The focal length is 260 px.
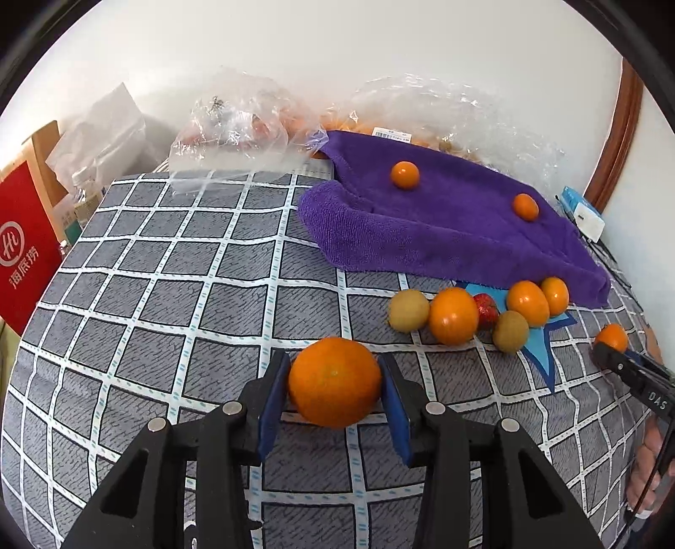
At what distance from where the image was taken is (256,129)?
249mm

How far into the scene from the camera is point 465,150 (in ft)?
1.08

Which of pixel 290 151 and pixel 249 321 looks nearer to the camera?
pixel 249 321

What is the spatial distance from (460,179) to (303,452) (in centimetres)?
35.4

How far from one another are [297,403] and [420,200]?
0.23 m

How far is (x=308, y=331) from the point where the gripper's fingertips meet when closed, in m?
0.02

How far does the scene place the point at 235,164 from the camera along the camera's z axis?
231mm

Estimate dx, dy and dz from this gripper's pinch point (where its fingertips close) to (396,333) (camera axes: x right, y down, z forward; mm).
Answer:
(36, -12, 12)

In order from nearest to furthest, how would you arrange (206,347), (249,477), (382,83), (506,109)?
(249,477), (206,347), (382,83), (506,109)

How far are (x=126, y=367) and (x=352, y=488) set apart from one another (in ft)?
0.41

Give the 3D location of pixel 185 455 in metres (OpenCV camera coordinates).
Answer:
(-0.045, 0.050, 0.058)

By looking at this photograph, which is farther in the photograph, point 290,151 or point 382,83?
point 382,83

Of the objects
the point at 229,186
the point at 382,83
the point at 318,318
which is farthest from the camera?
the point at 382,83

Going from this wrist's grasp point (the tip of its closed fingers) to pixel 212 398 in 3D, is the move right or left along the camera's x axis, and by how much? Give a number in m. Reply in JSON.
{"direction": "left", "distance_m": 0.056}

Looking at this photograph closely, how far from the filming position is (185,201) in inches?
7.75

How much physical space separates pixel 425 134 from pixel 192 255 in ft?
1.28

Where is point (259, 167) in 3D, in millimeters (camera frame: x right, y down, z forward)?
(-75, -127, 235)

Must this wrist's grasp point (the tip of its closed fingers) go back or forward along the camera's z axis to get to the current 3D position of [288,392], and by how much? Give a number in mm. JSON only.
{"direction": "back", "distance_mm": 31}

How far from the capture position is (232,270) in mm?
157

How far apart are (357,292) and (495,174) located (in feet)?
1.02

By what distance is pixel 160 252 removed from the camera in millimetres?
159

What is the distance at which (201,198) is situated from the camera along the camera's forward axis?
0.20m

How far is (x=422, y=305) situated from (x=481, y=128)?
41.9 centimetres

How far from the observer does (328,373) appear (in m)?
0.09

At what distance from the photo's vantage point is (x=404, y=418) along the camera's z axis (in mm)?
70

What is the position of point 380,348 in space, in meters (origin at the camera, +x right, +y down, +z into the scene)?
(0.025, 0.030, 0.135)

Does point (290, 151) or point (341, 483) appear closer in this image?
point (341, 483)
